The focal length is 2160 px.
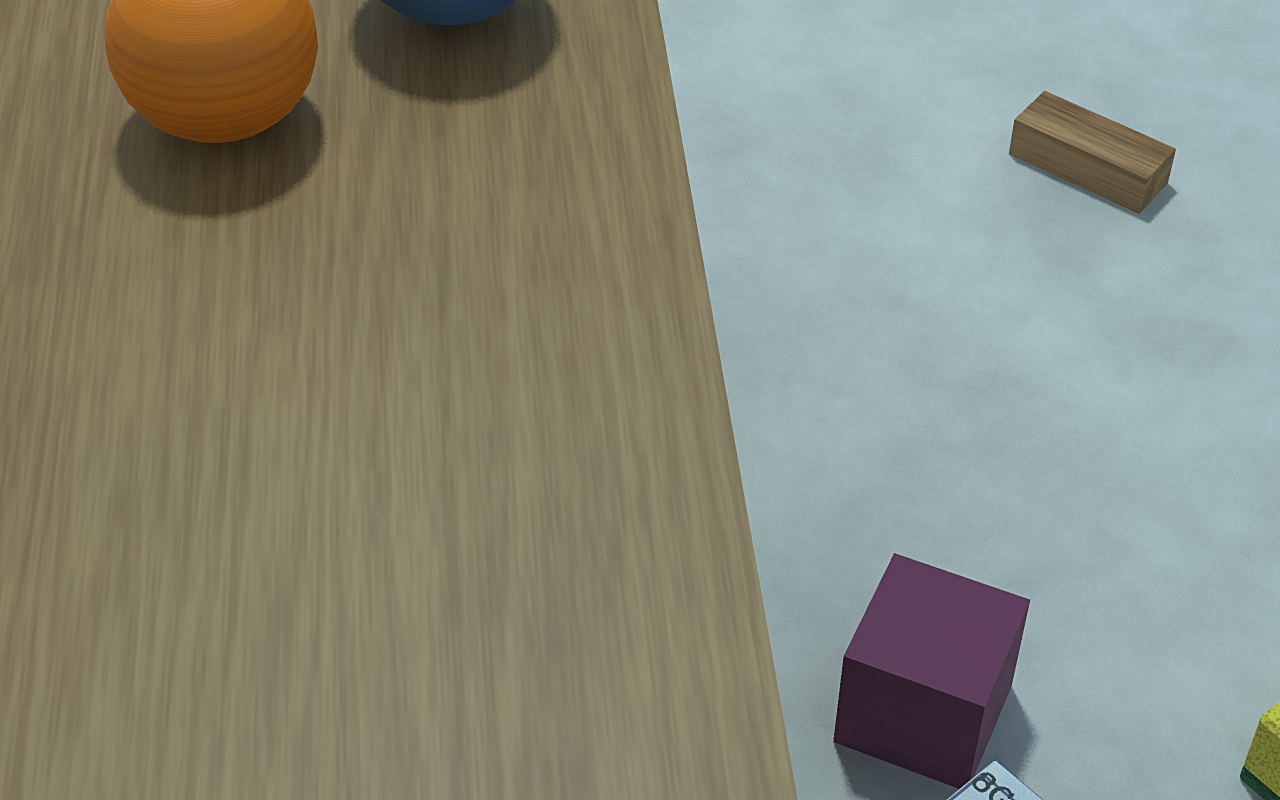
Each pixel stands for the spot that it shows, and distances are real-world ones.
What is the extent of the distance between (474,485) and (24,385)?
12.7 cm

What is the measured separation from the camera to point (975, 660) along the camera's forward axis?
2.331 ft

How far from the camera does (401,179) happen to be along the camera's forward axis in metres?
0.64

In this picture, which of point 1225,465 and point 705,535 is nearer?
point 705,535

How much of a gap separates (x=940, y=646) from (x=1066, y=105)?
337mm

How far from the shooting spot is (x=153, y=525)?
54.4 cm

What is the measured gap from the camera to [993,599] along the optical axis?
28.67 inches

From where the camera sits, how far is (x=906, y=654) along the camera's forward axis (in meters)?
0.71

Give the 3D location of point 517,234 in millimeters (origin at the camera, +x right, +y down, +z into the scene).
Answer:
(-35, -47, 621)

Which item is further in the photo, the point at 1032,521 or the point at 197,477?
the point at 1032,521

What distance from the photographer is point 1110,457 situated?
840 millimetres

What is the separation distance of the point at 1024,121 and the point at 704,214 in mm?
148

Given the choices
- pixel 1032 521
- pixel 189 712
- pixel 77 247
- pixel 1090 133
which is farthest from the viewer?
pixel 1090 133

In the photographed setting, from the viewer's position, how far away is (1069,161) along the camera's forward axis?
3.107 ft

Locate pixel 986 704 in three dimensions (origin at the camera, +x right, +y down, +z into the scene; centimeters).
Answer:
(11.2, 9.8, 70.0)

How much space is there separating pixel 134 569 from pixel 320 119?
179 millimetres

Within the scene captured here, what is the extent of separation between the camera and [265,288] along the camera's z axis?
60.4 cm
